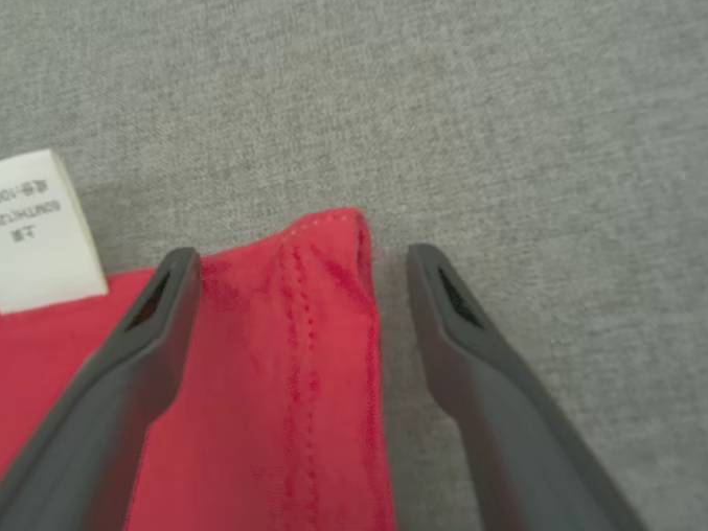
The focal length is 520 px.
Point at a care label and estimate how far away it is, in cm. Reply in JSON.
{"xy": [16, 199], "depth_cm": 10.9}
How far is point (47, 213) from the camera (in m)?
0.109
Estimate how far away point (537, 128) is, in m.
0.108
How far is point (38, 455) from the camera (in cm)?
6.3
